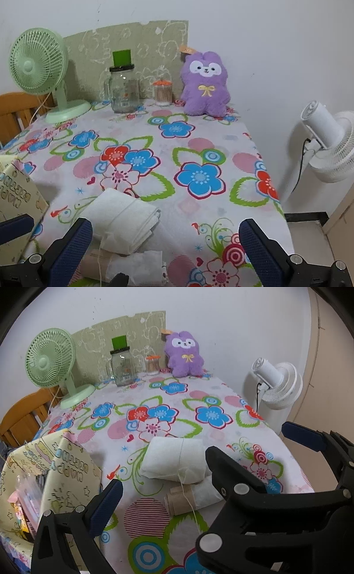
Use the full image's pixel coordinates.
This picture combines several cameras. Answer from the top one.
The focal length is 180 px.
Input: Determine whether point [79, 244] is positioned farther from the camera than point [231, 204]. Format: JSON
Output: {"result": false}
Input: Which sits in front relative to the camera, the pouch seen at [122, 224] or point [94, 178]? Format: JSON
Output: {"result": "pouch seen at [122, 224]"}
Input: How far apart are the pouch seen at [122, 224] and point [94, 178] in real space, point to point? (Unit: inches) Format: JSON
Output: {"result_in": 5.2}
